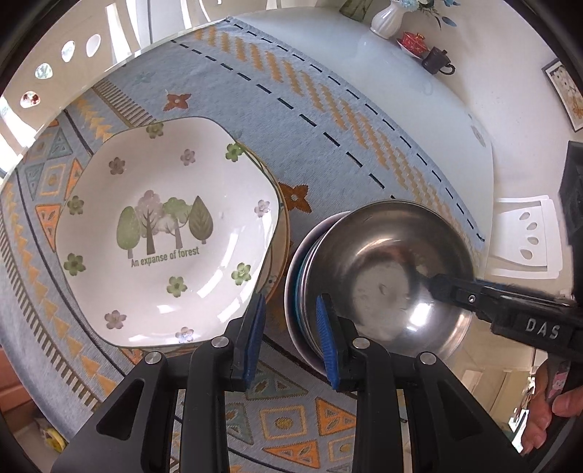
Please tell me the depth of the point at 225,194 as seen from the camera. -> It's 17.8 centimetres away.
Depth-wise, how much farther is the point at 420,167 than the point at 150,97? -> Something like 9.4 centimetres.
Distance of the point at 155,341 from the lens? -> I'd say 12.4 centimetres.
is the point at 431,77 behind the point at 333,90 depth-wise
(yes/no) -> yes
